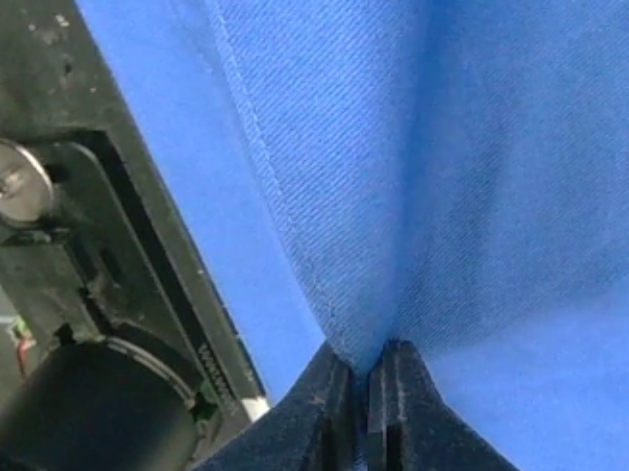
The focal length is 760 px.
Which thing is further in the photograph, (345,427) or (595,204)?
(595,204)

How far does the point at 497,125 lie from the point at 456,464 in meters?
0.082

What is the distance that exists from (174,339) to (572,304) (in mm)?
144

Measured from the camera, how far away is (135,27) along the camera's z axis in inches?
7.88

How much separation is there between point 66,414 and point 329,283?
13.7 centimetres

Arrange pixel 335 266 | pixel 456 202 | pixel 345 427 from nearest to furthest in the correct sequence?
pixel 345 427 → pixel 335 266 → pixel 456 202

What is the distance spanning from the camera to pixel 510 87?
0.143 metres

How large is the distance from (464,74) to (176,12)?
8.5 centimetres

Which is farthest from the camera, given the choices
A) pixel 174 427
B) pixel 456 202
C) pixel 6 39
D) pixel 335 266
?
pixel 174 427

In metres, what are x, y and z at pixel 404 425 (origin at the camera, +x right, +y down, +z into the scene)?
(0.011, 0.024, 0.095)

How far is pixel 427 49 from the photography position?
126 millimetres

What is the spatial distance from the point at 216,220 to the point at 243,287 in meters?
0.025

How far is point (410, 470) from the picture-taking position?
0.080 metres

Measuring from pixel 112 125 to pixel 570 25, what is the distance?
0.142m

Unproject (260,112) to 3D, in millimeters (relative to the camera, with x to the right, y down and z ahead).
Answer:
(-8, -19, 119)

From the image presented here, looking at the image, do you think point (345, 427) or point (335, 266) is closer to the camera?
point (345, 427)

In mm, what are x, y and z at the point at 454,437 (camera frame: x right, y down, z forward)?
(17, 25, 91)

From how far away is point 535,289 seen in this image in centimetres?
16.5

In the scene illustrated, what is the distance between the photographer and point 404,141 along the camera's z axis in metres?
0.128

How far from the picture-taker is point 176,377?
0.864ft

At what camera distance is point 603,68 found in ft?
0.459

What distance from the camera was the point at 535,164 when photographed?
0.151 meters

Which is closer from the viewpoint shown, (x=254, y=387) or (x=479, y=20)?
(x=479, y=20)
